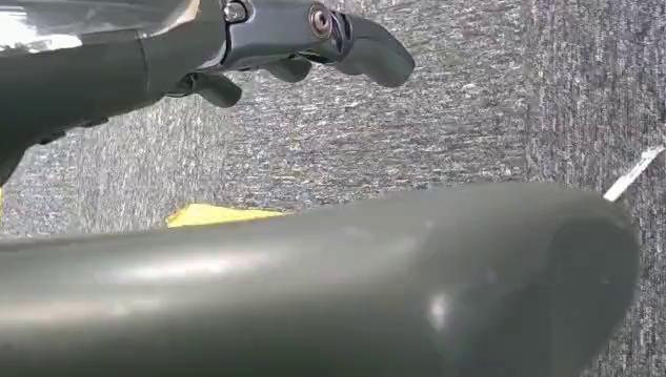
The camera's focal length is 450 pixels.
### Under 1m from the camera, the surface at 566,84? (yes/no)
yes

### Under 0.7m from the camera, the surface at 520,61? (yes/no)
yes

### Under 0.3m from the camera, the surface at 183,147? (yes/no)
no

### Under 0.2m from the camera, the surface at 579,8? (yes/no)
no

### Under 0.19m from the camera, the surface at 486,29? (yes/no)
no

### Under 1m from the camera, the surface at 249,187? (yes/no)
yes

